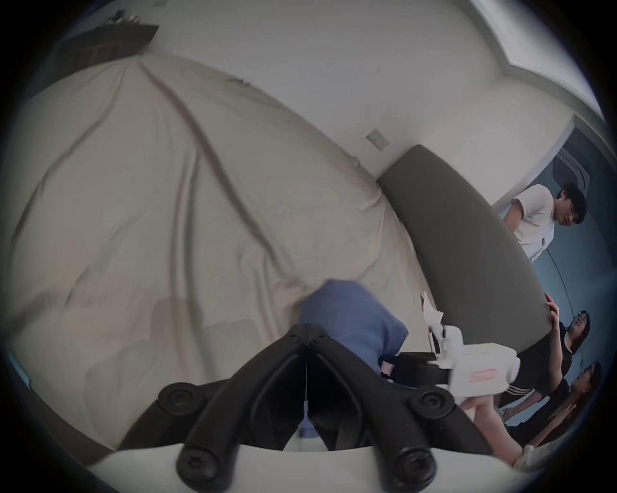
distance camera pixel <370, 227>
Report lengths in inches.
23.7 inches
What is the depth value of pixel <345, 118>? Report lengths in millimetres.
1090 millimetres
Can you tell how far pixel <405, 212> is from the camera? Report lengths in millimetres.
1053 millimetres
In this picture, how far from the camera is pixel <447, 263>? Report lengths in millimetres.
717 millimetres
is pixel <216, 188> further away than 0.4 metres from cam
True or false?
false
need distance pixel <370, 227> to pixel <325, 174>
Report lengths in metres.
0.246 metres
